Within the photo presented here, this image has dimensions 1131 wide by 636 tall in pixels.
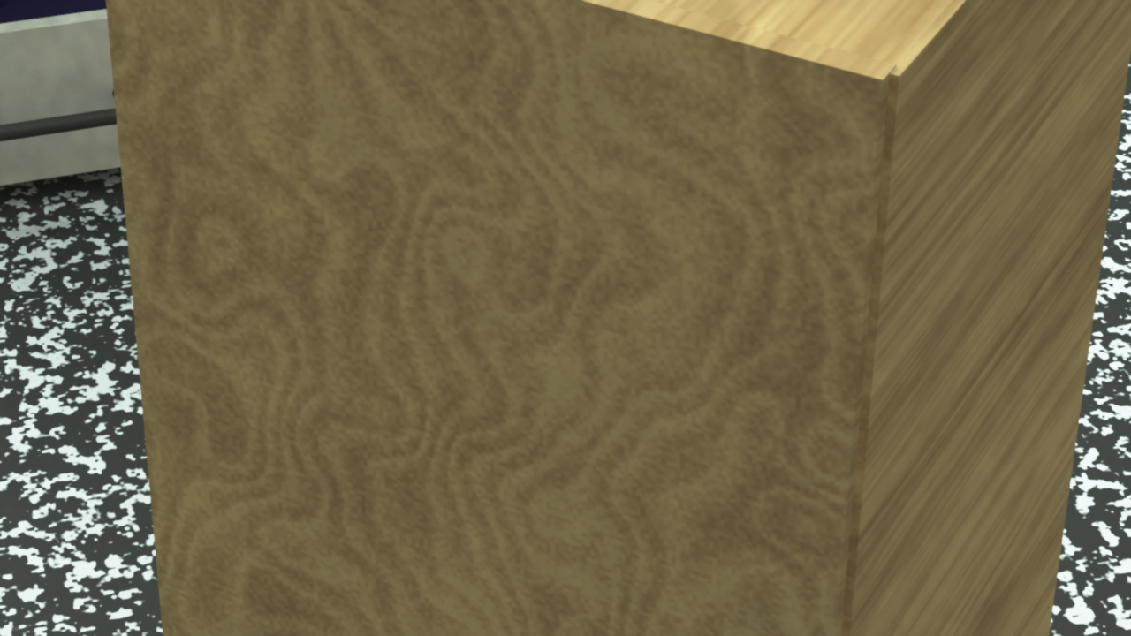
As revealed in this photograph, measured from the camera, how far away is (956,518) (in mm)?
1199

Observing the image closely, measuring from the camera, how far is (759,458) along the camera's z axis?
106.9cm

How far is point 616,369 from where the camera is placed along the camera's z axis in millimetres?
1081

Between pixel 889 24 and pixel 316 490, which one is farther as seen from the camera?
pixel 316 490

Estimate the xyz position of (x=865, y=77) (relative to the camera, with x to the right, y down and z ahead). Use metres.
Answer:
(0.099, -0.079, 0.961)

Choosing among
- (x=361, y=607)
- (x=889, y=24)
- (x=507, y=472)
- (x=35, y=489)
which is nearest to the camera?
(x=889, y=24)

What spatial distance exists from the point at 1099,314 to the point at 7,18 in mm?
834

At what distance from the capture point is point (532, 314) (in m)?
1.087

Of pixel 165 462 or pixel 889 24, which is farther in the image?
pixel 165 462

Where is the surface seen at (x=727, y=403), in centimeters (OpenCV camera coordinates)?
(5.9, 3.1, 106.3)

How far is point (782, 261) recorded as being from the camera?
1017 mm

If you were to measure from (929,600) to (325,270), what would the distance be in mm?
285

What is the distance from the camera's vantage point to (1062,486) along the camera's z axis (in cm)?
136.3

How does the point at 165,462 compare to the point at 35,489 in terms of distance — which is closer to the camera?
the point at 165,462

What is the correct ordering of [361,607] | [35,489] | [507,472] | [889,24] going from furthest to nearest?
1. [35,489]
2. [361,607]
3. [507,472]
4. [889,24]

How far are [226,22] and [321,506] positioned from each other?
8.68 inches

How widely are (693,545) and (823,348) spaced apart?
118mm

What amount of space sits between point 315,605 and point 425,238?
0.212 metres

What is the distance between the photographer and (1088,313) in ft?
4.297

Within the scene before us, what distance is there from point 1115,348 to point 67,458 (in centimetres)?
66.5

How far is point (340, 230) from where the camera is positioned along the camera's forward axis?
1.112 m

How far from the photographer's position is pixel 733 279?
103.2 cm

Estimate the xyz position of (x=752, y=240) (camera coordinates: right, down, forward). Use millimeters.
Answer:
(65, -27, 1019)
